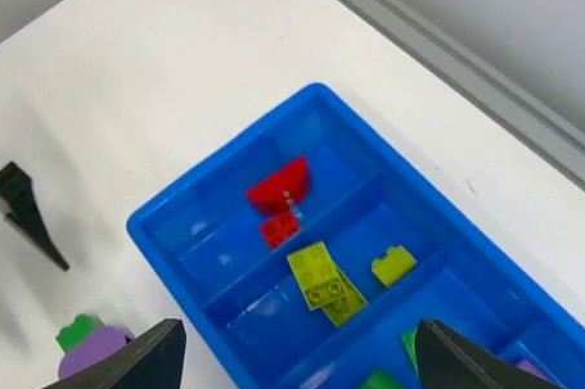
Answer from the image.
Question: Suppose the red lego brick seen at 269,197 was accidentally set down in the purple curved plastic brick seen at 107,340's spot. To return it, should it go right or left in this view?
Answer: Right.

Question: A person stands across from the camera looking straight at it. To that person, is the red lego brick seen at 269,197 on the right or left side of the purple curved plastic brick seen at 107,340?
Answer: Left.

